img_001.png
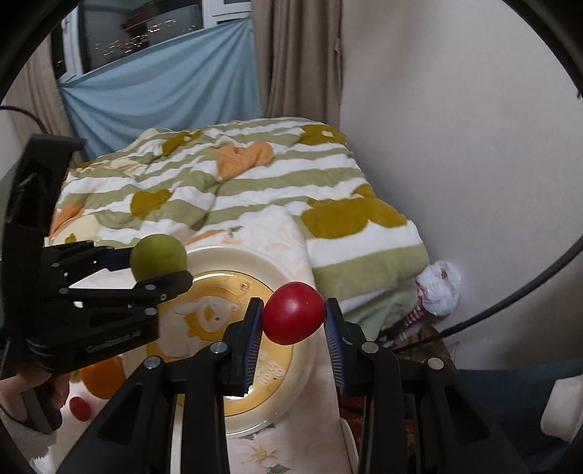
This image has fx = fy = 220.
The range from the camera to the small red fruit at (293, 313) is 4.0 inches.
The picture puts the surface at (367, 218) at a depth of 16.8 inches.
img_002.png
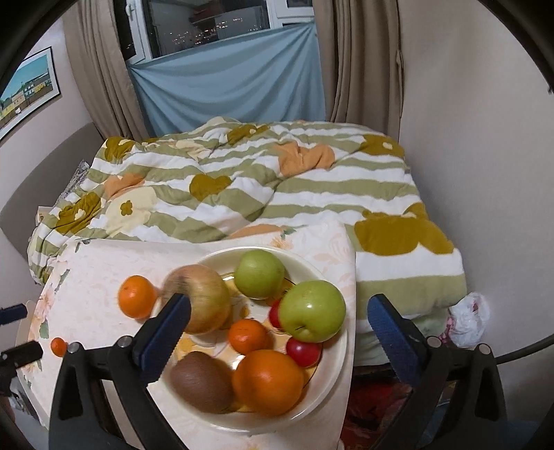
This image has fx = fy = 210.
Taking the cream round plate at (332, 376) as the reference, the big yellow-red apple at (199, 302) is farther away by 1.2 inches.
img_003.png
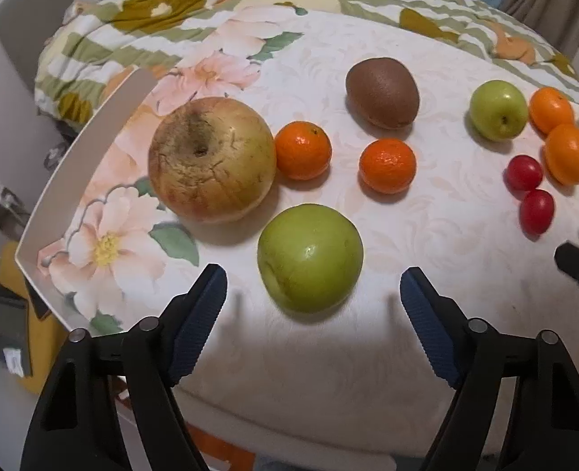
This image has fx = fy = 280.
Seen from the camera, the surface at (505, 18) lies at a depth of 23.1 inches.
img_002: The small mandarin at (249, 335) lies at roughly 6.8 inches from the camera.
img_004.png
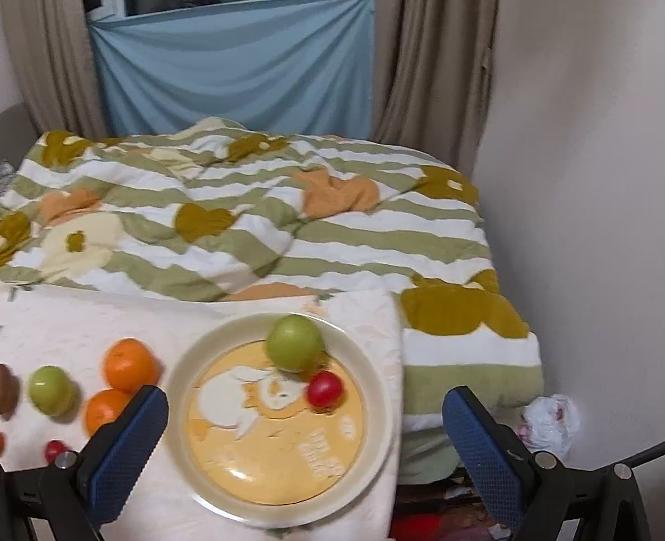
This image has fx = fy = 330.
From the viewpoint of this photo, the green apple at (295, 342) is 10.7 inches away.
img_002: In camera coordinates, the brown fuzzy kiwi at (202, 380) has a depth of 5.5 inches.
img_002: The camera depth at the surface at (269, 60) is 37.7 inches.
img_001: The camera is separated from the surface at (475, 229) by 16.9 inches.
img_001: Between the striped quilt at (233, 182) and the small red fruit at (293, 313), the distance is 26.1 inches.
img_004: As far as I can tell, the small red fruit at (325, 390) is 10.4 inches from the camera.
